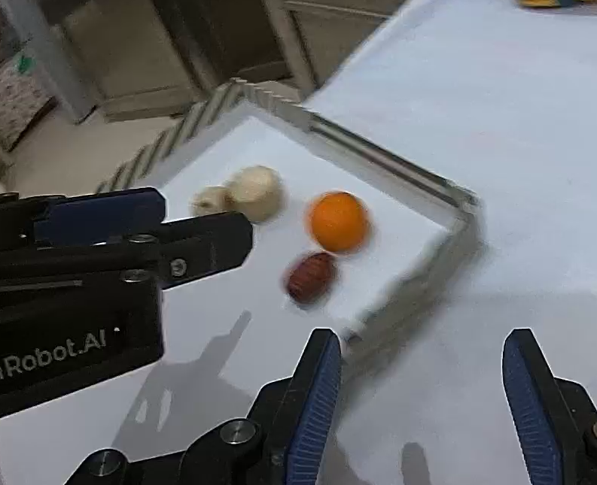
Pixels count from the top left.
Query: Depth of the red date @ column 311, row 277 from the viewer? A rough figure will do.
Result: Around 23cm
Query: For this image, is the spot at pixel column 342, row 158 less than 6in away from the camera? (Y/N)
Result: N
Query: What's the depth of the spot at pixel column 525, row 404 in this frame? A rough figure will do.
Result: Around 9cm
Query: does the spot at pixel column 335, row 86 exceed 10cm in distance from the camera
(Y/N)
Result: Y
